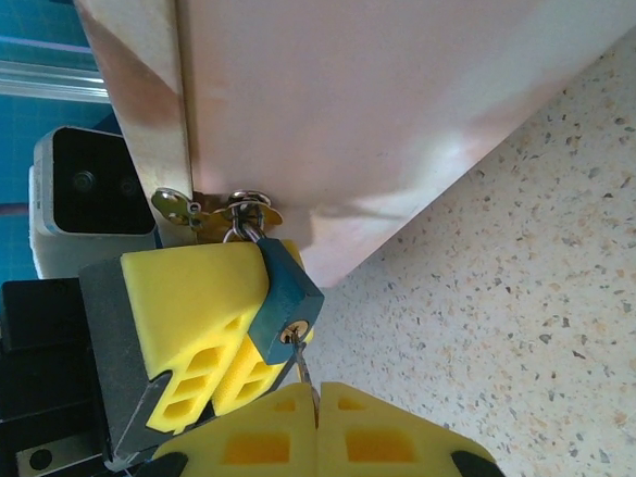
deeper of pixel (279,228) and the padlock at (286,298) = pixel (279,228)
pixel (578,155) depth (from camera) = 0.129 meters
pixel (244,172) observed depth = 0.105 meters
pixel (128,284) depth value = 0.112 meters
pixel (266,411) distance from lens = 0.076 meters
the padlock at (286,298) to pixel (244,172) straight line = 0.033 meters
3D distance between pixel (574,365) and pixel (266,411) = 0.104 meters
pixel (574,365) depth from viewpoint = 0.130 meters
